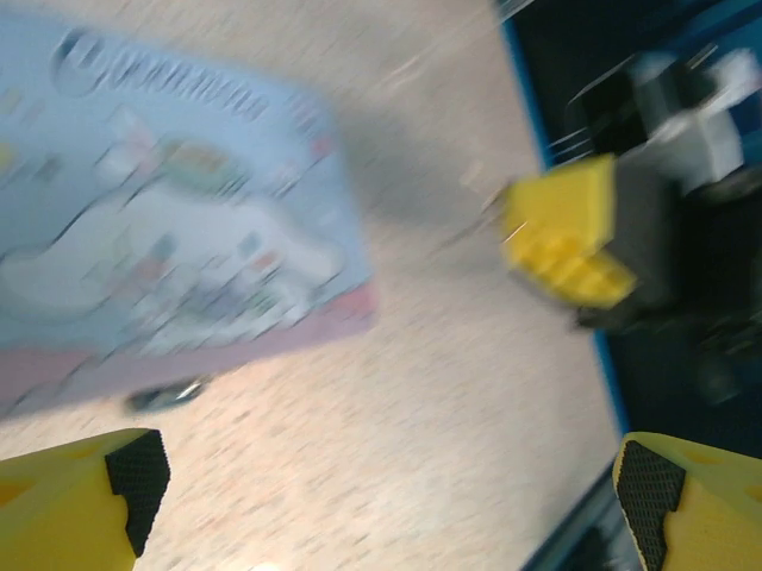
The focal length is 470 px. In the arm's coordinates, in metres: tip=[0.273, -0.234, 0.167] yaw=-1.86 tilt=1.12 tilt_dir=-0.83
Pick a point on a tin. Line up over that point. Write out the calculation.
Tin: pixel (168, 227)
Going straight down, the gripper lands at: (113, 465)
Gap right in the image ≈ -0.022 m (measured parallel to the ground, though from here the point appears right of the landing spot)
Gap up in the image ≈ 0.078 m
Image right, in the arm's axes = (cos(yaw), sin(yaw)) = (cos(-1.86), sin(-1.86)) = (-0.285, -0.958)
Image up, in the arm's axes = (-sin(yaw), cos(yaw)) = (0.958, -0.285)
Move = gap right × image right + gap up × image up = -0.022 × (-0.285, -0.958) + 0.078 × (0.958, -0.285) = (0.081, -0.001) m
New position = tip + move = (0.273, -0.234) + (0.081, -0.001) = (0.354, -0.235) m
Length of the move = √(0.081² + (-0.001)²) = 0.081 m
Already lined up (within 0.02 m)? 0.081 ≥ 0.02, so no
